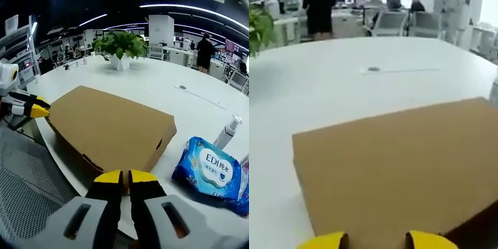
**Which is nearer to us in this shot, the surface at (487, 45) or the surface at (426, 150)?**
surface at (426, 150)

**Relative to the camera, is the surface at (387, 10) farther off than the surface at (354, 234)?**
Yes.

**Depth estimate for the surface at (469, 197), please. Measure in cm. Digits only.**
14.0

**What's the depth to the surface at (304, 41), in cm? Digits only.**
282.2

